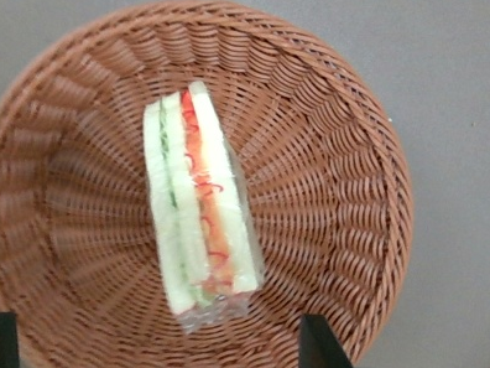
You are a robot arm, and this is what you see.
Query: How far away along the pointing direction is the sandwich seen at column 201, row 203 from the gripper fingertips?
Result: 4.1 inches
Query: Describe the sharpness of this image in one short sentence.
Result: The image is slightly soft and lacks fine detail, but the main objects are still easy to make out.
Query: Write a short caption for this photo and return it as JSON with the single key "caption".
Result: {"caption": "A wrapped sandwich lying in a round brown woven basket"}
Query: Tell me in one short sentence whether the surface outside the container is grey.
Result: Yes, the surface around it is grey.
Query: What lateral offset separates the sandwich seen at column 201, row 203 from the gripper's fingertips?
Result: 0.6 inches right
